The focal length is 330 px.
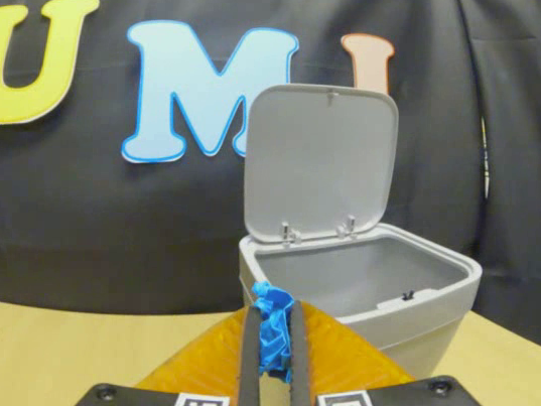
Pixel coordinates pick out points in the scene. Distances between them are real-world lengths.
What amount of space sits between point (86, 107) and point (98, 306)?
19.71 inches

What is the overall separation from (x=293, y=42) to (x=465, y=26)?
2.611 feet

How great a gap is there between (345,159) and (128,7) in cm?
59.2

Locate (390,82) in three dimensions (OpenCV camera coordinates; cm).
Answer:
(37.1, -41.1, 87.3)

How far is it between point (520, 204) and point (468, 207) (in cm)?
17.7

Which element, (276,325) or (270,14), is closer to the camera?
(276,325)

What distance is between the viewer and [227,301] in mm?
734

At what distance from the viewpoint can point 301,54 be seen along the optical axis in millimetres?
728

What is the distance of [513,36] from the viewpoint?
72.3 cm

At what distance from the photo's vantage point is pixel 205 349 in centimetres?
10.4

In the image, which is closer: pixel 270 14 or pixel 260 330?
pixel 260 330

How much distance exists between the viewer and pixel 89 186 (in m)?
0.582

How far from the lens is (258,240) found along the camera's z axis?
1.334ft

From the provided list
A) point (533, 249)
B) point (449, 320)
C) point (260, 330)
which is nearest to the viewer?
point (260, 330)

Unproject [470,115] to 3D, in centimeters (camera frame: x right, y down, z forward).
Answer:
(66.3, -30.6, 87.5)

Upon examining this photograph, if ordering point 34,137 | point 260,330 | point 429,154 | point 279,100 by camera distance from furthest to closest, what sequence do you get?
1. point 429,154
2. point 34,137
3. point 279,100
4. point 260,330

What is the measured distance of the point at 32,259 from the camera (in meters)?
0.560

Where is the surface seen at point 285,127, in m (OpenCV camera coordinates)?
(0.019, -0.105, 0.384)

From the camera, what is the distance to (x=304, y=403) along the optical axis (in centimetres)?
7.2

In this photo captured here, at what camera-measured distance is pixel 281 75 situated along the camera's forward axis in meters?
0.703

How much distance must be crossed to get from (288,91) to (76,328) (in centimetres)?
66.5

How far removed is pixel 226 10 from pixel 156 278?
720 millimetres
